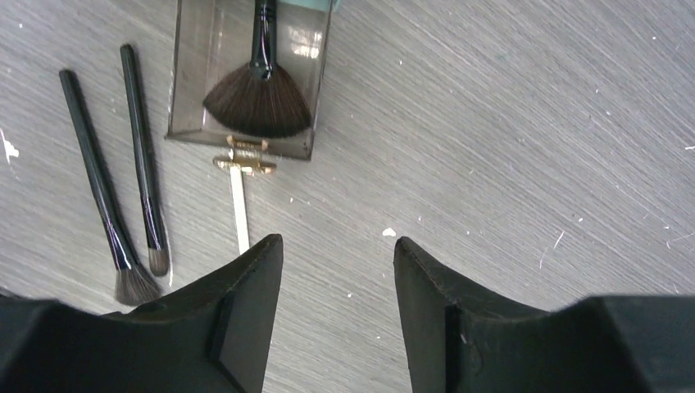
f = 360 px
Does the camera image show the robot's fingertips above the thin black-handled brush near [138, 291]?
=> yes
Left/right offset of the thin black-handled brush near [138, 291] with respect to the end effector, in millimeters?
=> 152 mm to the left
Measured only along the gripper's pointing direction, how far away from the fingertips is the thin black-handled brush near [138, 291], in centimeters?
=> approximately 3.7 cm
